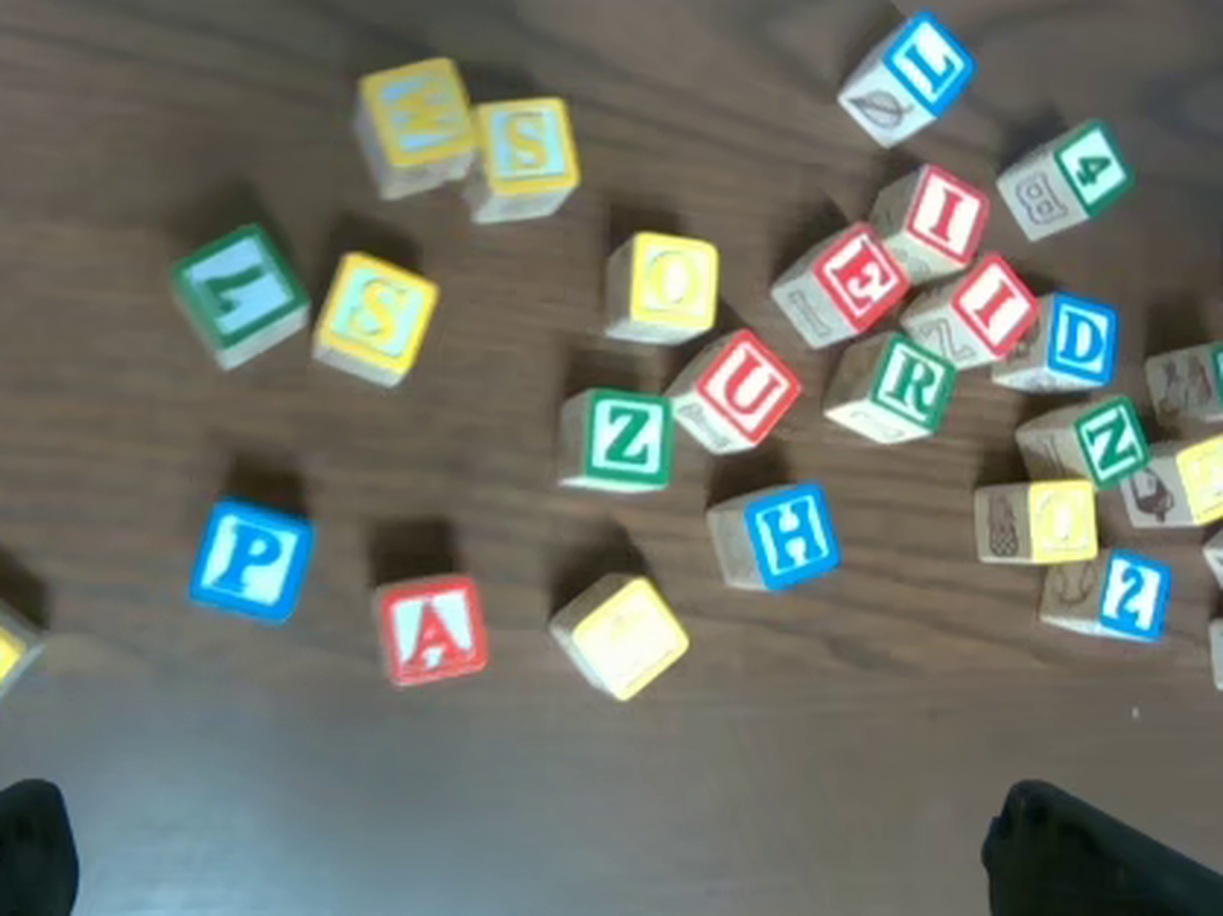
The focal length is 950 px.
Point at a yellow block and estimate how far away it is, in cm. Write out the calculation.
Pixel: (1063, 535)
Opposite edges: (1063, 482), (1063, 561)
Apparent size = 561 - 482 = 79 px
Actual size: about 2.9 cm
Depth = focal length * actual size / apparent size = 950 * 2.9 / 79 = 34.9 cm
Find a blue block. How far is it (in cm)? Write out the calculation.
Pixel: (261, 541)
Opposite edges: (238, 611), (268, 507)
Apparent size = sqrt((268 - 238)^2 + (611 - 507)^2) = 108 px
Actual size: about 3.2 cm
Depth = focal length * actual size / apparent size = 950 * 3.2 / 108 = 28.1 cm
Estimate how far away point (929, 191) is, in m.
0.34
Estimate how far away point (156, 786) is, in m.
0.30
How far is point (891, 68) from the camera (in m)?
0.34
